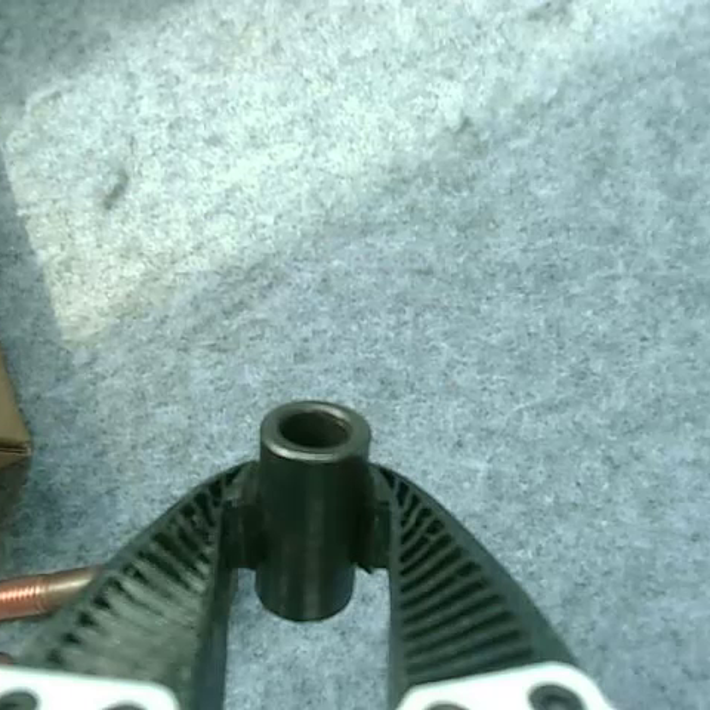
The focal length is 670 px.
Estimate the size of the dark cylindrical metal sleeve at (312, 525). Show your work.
Physical size ≈ 3.7 cm
Endpoints: (312, 403), (312, 619)
Size in the image = 619 - 403 = 216 px
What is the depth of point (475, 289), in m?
0.18
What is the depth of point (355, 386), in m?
0.18
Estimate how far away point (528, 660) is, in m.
0.08
